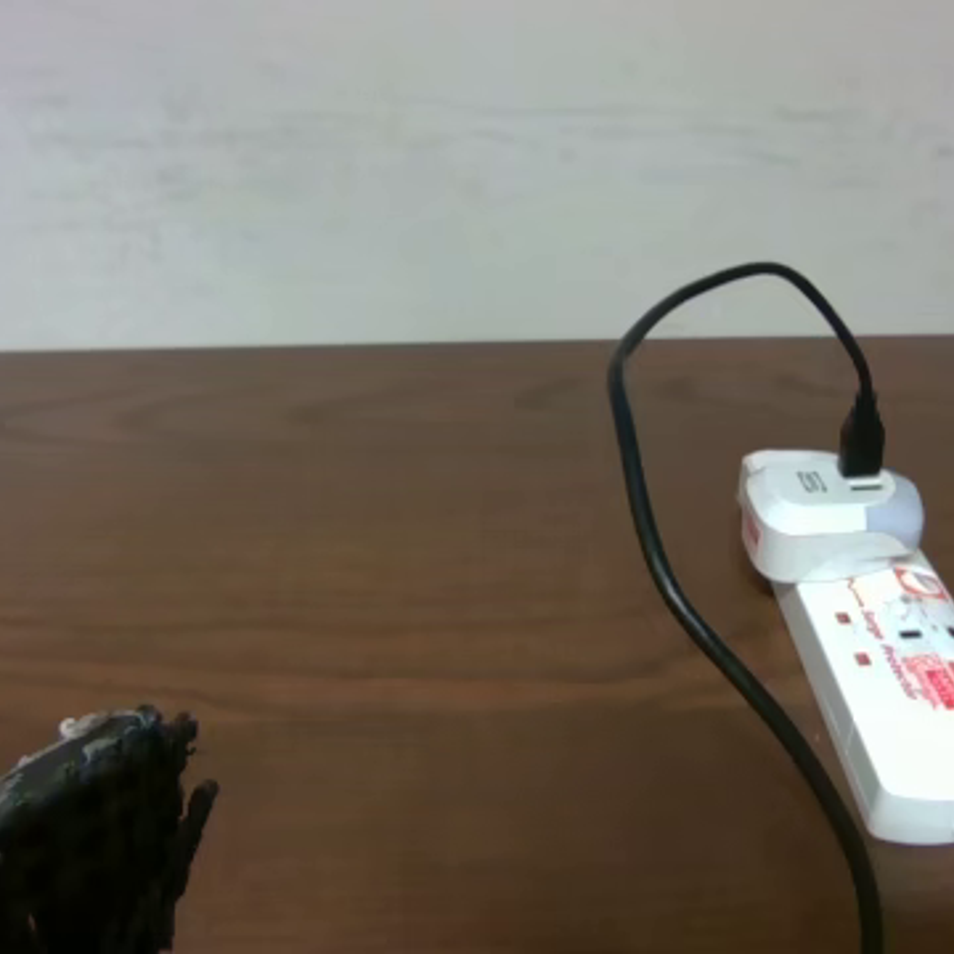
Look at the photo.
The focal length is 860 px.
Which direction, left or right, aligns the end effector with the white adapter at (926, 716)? Right.
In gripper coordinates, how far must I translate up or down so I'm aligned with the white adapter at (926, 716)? Down 12.3 cm.
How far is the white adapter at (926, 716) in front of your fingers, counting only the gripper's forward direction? About 15.7 cm.
